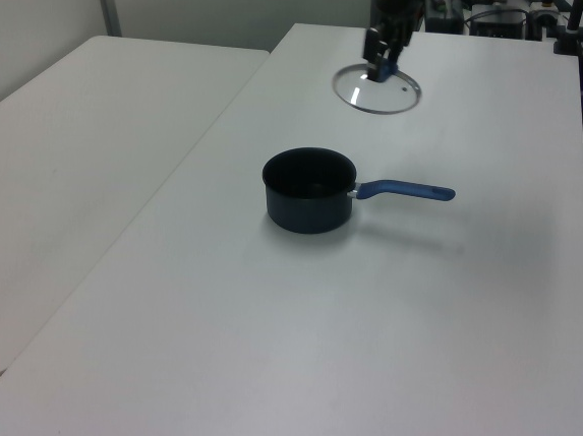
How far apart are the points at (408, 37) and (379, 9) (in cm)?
11.1
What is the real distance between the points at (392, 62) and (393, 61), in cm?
0.3
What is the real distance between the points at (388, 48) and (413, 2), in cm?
8.8
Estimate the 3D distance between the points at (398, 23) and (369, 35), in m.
0.069
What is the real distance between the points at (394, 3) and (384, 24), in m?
0.042
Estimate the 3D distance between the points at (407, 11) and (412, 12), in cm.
1.3
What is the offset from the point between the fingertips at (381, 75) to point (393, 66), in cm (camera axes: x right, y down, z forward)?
2.5, -1.9, 1.0
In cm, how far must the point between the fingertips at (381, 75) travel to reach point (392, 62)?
3.6
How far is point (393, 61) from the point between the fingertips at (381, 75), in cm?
3.7
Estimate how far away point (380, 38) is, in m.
1.065
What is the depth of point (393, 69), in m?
1.178
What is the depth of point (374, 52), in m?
1.080
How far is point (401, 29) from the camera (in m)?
1.109
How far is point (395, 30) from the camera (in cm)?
108.8
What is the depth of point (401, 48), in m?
1.152
